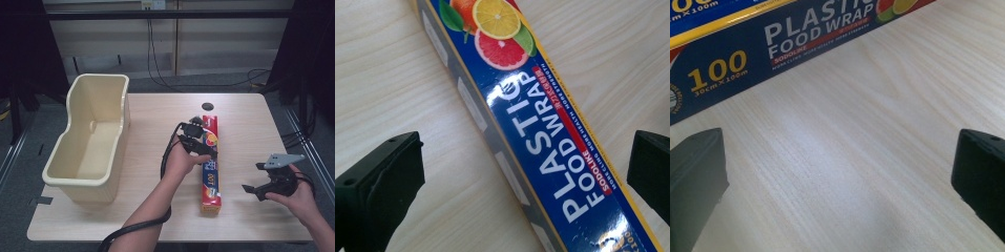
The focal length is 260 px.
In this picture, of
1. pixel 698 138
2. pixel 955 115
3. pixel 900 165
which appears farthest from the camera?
pixel 955 115

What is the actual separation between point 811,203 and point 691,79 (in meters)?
0.10

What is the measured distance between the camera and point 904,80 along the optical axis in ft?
0.62

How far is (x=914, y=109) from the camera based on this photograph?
176mm

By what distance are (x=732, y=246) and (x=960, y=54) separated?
0.662ft

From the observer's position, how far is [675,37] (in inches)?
4.79

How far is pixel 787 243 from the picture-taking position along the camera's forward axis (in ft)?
0.42

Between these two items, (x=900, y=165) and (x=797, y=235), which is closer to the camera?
(x=797, y=235)

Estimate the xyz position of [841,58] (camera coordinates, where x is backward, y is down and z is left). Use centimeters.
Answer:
(-19.3, -5.1, -0.2)

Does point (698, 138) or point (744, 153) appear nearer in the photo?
point (698, 138)

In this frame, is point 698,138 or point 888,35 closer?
point 698,138

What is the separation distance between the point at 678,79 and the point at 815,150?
86 millimetres

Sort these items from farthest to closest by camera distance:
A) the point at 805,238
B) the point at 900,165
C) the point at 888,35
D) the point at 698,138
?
1. the point at 888,35
2. the point at 900,165
3. the point at 805,238
4. the point at 698,138

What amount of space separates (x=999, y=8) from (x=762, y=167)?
24.1 centimetres

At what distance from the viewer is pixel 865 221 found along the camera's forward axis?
13.8 cm

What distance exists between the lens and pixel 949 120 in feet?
0.57

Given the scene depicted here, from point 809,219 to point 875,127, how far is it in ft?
0.23

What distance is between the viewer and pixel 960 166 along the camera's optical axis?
0.10 metres

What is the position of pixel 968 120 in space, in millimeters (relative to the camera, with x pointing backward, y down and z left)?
(-176, -4, -85)

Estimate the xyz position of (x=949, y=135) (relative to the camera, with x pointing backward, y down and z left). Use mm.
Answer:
(-169, 6, -70)

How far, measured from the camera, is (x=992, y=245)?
0.456 feet

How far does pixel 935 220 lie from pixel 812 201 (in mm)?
66

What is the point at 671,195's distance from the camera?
2.29 inches
